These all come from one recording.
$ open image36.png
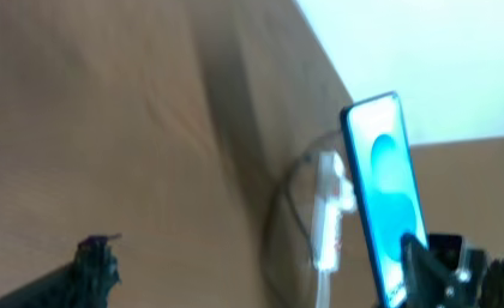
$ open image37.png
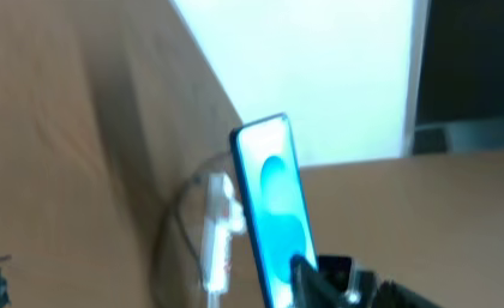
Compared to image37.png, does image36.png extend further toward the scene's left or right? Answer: Left
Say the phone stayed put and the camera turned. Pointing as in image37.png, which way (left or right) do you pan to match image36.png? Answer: Left
